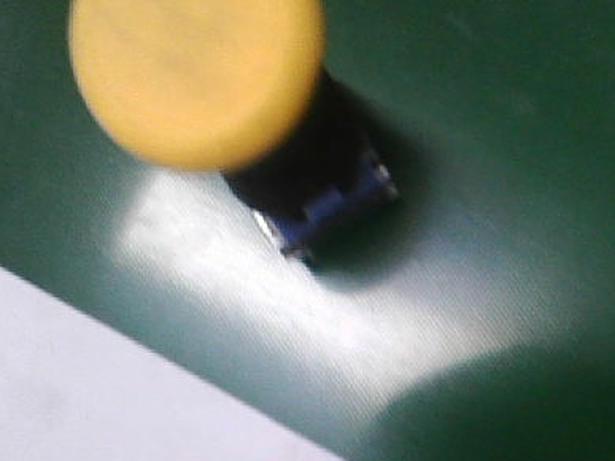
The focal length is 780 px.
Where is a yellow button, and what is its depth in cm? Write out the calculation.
Pixel: (194, 65)
Opposite edges: (75, 72), (320, 72)
Size in the image = 320 - 75 = 245 px
Real size: about 3.1 cm
Distance from the camera = focal length * real size / size in the image = 780 * 3.1 / 245 = 9.9 cm
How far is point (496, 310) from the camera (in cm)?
18.0
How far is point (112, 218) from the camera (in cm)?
19.3
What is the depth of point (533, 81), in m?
0.180
